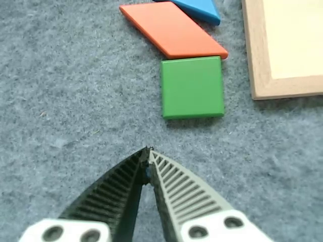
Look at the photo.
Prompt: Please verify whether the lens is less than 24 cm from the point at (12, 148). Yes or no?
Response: yes

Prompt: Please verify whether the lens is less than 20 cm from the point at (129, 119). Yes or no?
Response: yes

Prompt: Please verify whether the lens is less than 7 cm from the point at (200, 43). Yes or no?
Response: no

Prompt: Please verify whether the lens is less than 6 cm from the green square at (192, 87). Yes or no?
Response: no

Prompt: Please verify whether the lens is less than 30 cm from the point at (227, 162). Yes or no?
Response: yes

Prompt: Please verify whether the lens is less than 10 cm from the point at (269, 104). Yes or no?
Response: no

